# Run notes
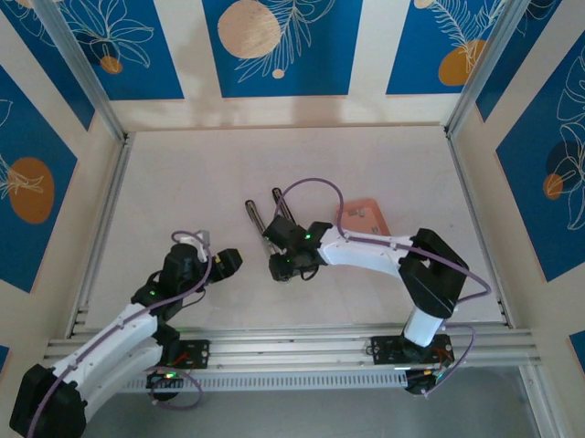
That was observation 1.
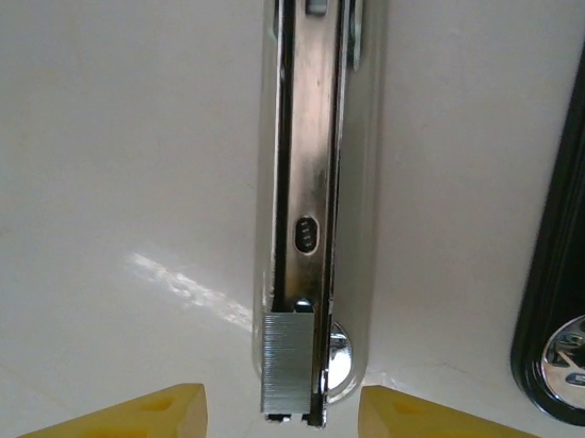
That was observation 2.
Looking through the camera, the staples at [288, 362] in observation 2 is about 103 millimetres away.
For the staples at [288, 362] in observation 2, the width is 12 millimetres.
